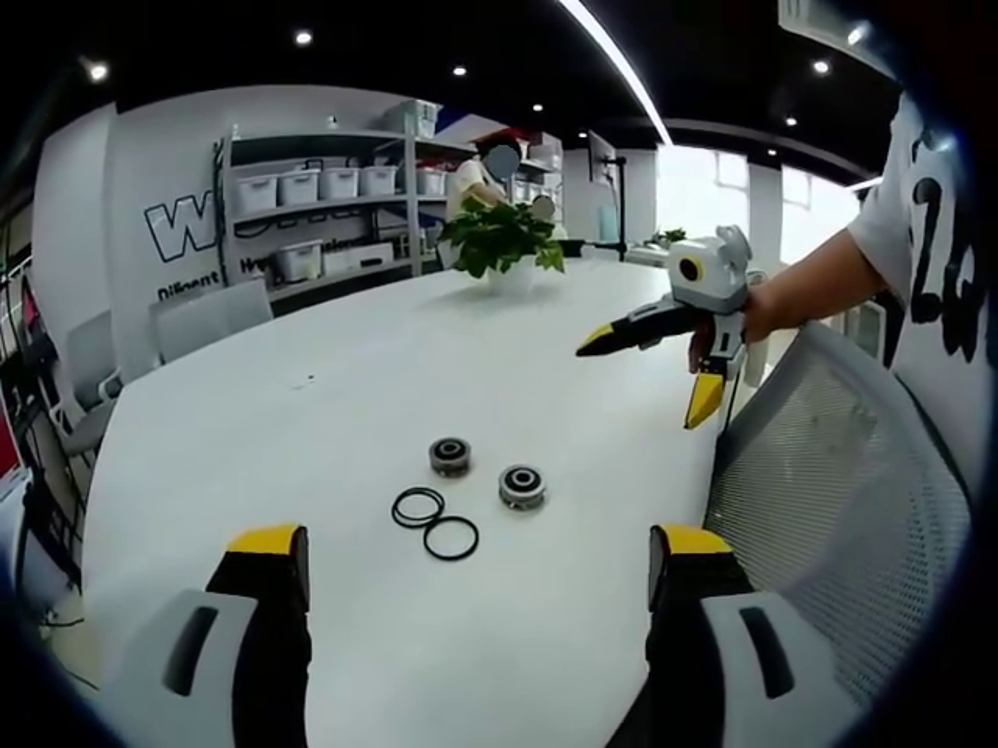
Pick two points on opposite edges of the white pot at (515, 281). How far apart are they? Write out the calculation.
True size: about 14.5 cm
Opposite edges: (488, 281), (536, 274)
Size in the image = sqrt((536 - 488)^2 + (281 - 274)^2) = 49 px
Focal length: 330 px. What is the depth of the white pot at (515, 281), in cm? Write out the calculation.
Depth = focal length * true size / size in the image = 330 * 14.5 / 49 = 97.7 cm
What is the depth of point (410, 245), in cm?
255.4
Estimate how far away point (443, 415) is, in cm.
40.5
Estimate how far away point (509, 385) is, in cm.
46.8
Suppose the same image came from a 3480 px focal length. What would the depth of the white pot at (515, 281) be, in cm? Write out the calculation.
Depth = focal length * true size / size in the image = 3480 * 14.5 / 49 = 1029.8 cm
